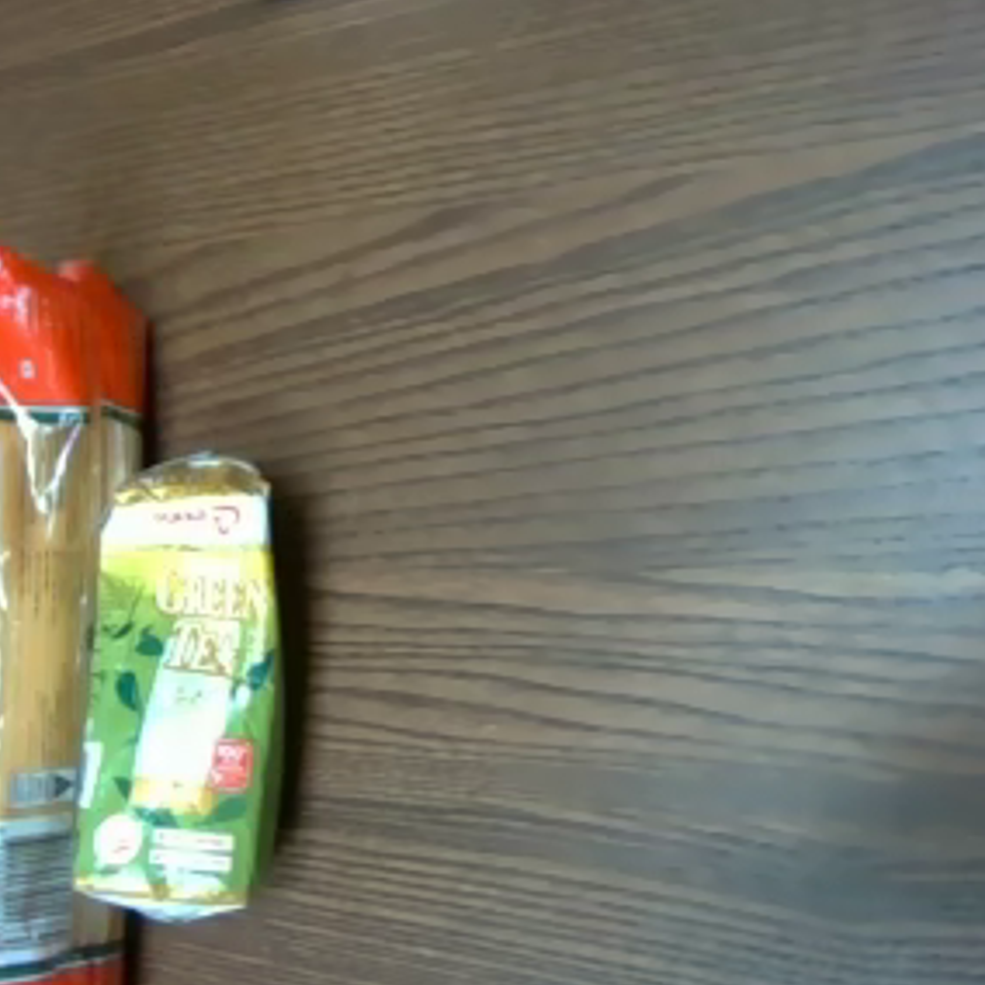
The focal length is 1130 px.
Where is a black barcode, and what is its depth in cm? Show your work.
Position in the image: (29, 889)
Edges: (29, 823), (29, 958)
Apparent span = 958 - 823 = 135 px
Actual span ≈ 4.1 cm
Distance = focal length * actual span / apparent span = 1130 * 4.1 / 135 = 34.3 cm
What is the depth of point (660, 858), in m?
0.319
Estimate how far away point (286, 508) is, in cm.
38.7
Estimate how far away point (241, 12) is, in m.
0.422
